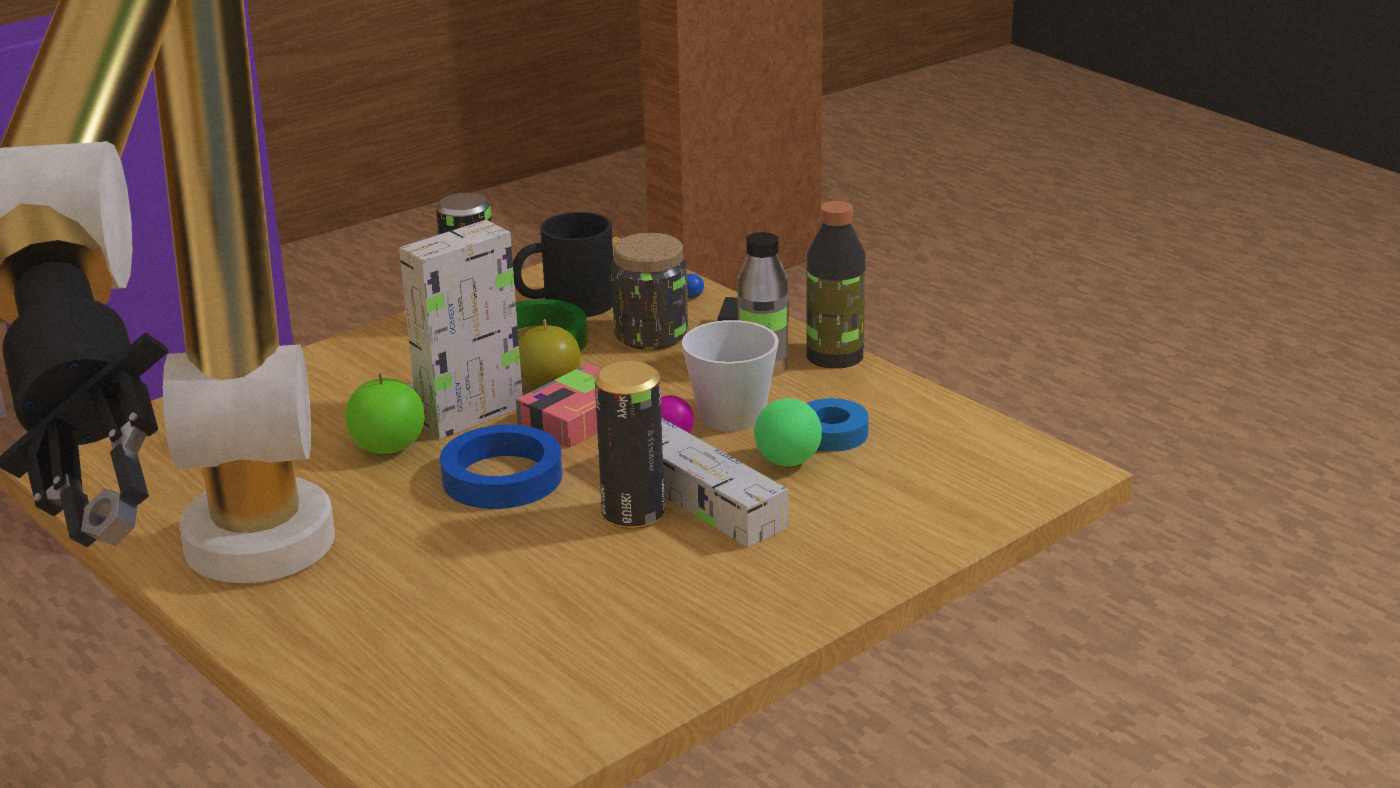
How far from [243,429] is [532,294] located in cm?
51.9

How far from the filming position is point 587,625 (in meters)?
1.473

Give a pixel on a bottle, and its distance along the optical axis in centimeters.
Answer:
(765, 292), 178.7 centimeters

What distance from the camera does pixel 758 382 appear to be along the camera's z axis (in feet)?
5.623

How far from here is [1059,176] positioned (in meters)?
4.519

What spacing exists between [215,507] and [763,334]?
1.696 feet

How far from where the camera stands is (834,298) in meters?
1.808

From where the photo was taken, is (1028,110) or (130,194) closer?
(130,194)

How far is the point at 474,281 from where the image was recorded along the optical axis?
169.7cm

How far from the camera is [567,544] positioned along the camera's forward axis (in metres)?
1.576

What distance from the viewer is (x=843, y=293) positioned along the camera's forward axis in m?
1.805

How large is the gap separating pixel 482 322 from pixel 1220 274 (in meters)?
2.638

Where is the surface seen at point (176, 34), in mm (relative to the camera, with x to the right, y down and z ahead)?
(-388, -267, 1421)

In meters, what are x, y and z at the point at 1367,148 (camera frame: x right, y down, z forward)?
(1.581, -0.581, 4.538)

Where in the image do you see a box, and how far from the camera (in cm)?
(462, 326), 170.6 cm

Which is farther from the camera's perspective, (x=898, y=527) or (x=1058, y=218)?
(x=1058, y=218)

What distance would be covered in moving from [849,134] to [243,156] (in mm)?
3450

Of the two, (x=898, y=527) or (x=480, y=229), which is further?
(x=480, y=229)

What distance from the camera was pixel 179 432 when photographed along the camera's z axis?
4.845 feet
